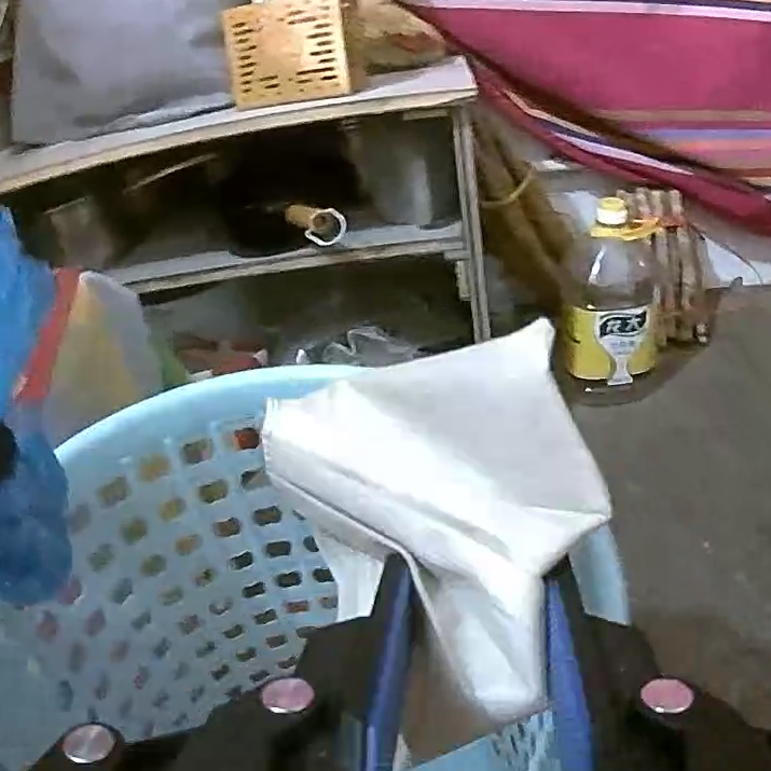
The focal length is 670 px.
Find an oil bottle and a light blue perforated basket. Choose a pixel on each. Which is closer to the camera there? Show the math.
Oil bottle: pixel (605, 348), depth ≈ 104.8 cm
Light blue perforated basket: pixel (197, 592), depth ≈ 32.4 cm
Comparison: 32.4 < 104.8
Closer to the camera: light blue perforated basket
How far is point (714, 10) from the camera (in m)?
0.942
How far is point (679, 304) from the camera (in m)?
1.208
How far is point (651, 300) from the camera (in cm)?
104.9
